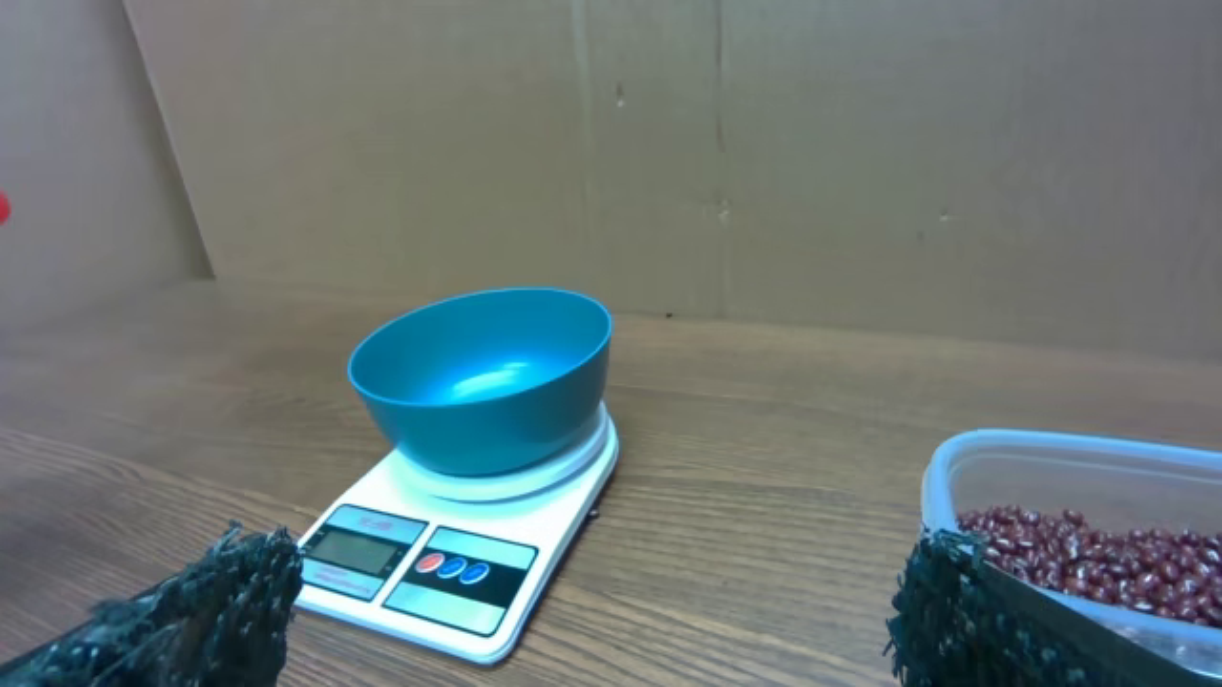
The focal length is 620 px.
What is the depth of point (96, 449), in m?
0.526
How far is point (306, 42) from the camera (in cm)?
71.9
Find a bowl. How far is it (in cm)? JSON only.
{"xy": [478, 373], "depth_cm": 47.2}
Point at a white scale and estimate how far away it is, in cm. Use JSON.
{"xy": [434, 546], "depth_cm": 34.8}
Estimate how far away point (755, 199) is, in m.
0.588
